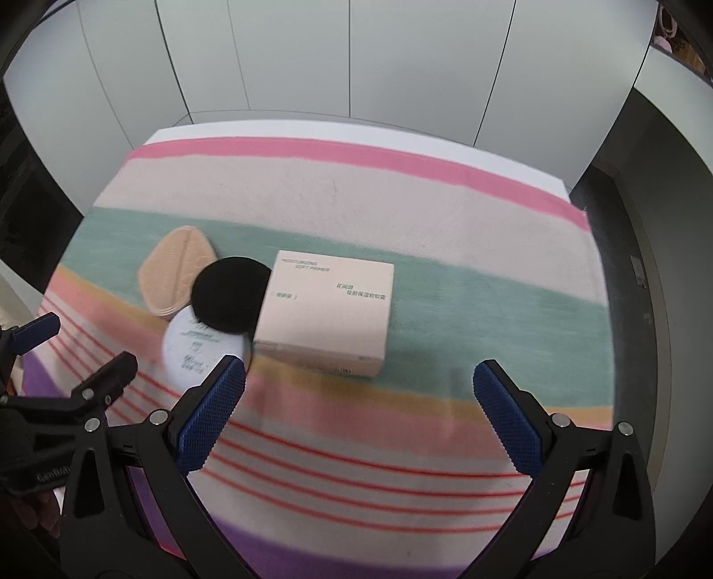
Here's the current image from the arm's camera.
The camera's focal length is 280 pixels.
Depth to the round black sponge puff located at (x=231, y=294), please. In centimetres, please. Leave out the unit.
14.0

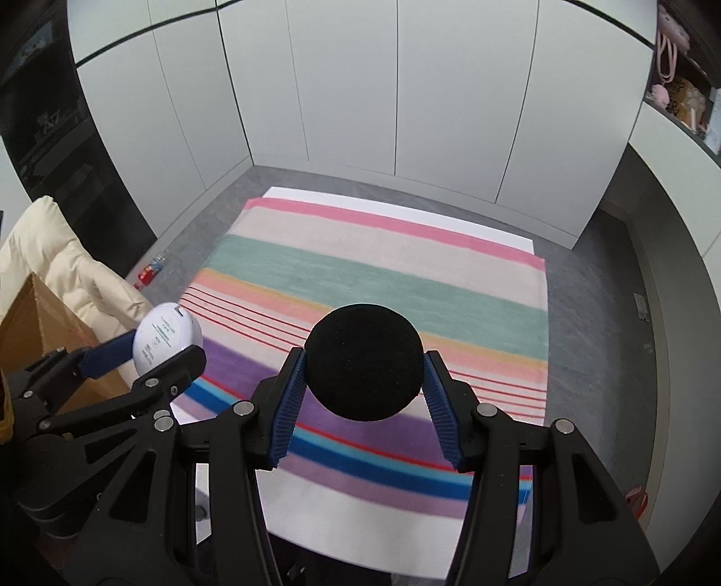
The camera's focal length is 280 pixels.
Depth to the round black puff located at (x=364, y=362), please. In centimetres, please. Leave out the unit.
11.2

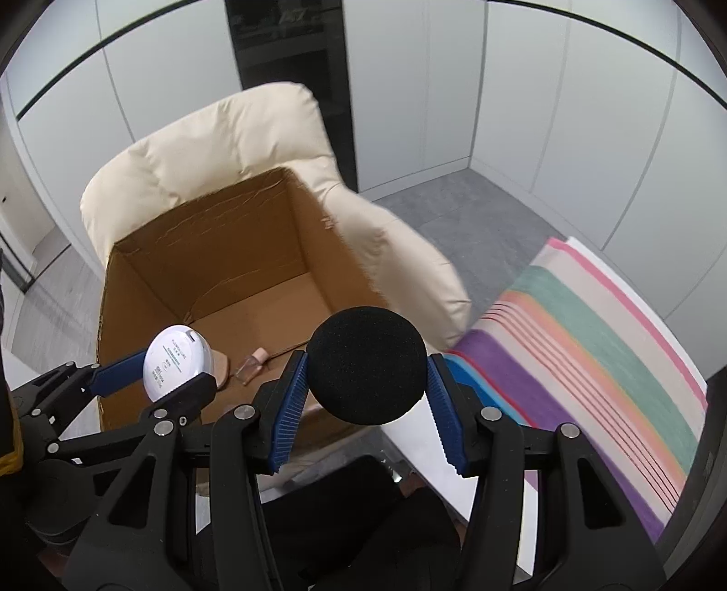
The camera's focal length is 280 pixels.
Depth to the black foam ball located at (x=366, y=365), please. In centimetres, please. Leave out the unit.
11.3

